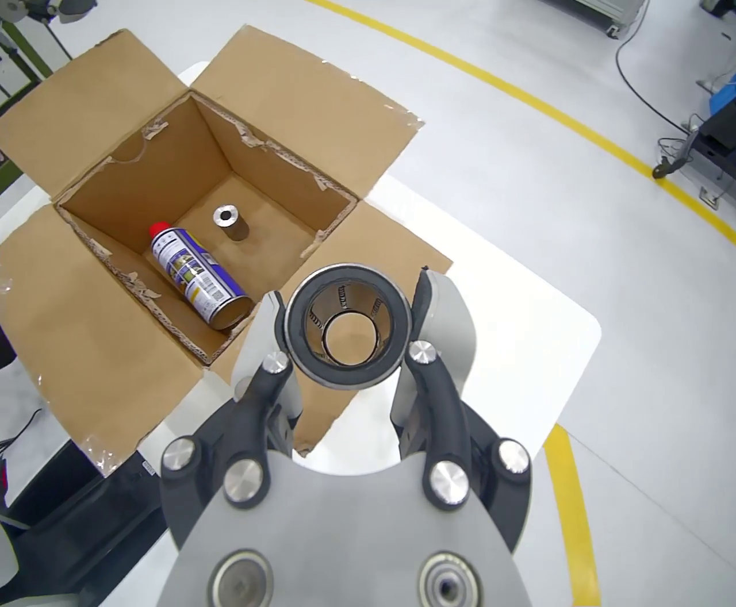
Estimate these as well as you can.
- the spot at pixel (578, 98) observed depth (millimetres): 1471
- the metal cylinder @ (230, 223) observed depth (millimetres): 414
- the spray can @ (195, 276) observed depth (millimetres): 372
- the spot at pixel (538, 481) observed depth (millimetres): 868
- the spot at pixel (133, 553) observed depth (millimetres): 527
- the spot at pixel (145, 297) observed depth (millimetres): 282
